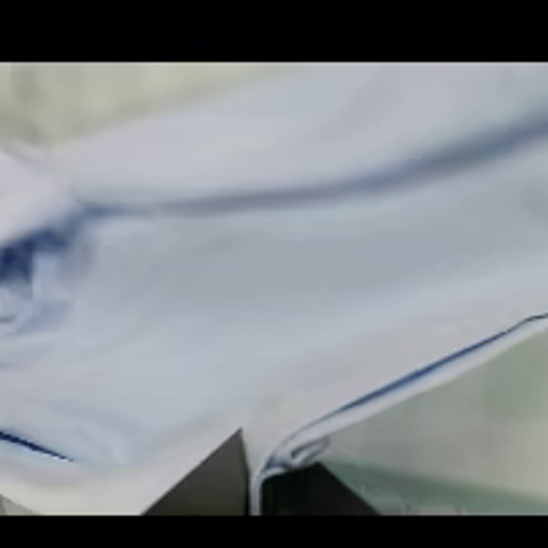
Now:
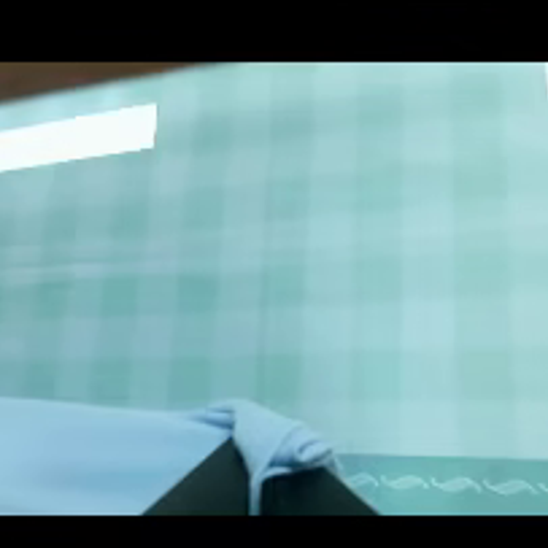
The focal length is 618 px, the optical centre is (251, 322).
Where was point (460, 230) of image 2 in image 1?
out of view
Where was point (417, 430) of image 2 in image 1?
out of view
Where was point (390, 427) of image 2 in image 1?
[540, 436]
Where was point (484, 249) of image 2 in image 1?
out of view
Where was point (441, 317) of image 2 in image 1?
out of view
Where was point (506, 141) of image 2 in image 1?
out of view
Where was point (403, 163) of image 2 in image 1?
out of view
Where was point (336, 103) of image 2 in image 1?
out of view
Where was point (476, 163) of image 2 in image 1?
out of view
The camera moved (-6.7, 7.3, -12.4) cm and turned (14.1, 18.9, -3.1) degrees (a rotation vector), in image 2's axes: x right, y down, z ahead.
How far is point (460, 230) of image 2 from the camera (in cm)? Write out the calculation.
Match in image 1: out of view, so can't triangulate
Estimated depth ≈ 48.8 cm
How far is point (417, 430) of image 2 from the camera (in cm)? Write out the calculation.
Match in image 1: out of view, so can't triangulate
Estimated depth ≈ 46.0 cm
